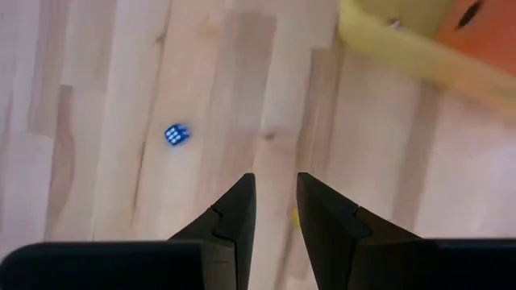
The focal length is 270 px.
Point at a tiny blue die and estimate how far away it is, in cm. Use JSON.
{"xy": [175, 134], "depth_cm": 20.3}
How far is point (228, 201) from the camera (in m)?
0.080
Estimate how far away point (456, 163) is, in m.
0.193
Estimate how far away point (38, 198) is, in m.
0.234
